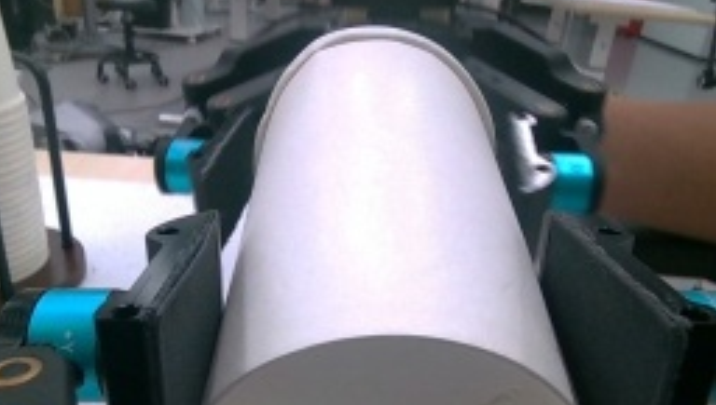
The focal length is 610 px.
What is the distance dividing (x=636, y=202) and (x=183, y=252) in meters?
0.286

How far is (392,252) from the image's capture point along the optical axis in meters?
0.086

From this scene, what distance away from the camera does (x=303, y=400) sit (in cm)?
7.7

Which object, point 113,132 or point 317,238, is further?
point 113,132

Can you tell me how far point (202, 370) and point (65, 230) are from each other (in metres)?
0.341

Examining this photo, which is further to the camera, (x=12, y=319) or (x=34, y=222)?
(x=34, y=222)

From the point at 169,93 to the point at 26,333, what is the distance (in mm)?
3337

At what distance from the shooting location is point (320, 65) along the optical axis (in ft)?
0.549

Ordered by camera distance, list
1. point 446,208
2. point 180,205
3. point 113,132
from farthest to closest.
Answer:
point 113,132 → point 180,205 → point 446,208

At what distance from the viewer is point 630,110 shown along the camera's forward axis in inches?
12.38

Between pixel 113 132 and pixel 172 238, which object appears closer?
pixel 172 238

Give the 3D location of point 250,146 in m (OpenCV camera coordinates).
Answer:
(-0.033, -0.017, 0.186)

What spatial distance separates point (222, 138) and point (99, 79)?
350.0 centimetres

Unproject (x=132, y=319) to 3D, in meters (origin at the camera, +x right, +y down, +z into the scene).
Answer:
(-0.027, 0.014, 0.071)

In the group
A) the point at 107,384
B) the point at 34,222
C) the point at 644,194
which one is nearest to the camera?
the point at 107,384

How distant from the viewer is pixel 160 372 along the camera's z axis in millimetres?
72

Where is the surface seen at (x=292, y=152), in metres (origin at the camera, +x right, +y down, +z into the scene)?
(-0.014, -0.010, 0.125)

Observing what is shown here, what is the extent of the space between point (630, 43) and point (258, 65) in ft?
16.251

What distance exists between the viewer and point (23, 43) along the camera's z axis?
3.571 metres

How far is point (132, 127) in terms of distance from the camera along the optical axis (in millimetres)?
2648

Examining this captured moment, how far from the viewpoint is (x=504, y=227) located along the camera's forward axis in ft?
0.332

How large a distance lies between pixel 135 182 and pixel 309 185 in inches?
17.91

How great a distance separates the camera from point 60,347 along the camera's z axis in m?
0.078
